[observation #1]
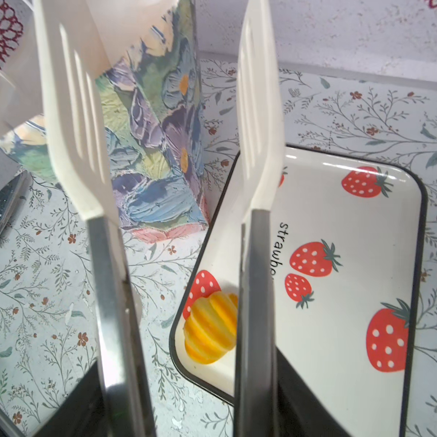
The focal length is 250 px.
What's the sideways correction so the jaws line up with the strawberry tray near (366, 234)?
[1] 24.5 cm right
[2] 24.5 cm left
[1]
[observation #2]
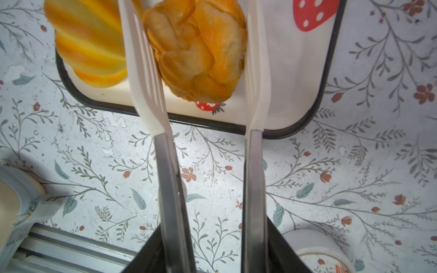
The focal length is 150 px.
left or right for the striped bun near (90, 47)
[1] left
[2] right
[1]
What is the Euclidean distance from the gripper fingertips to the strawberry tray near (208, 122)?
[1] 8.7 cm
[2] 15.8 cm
[1]
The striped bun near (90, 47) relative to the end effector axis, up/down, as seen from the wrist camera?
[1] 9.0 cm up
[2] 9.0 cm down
[1]
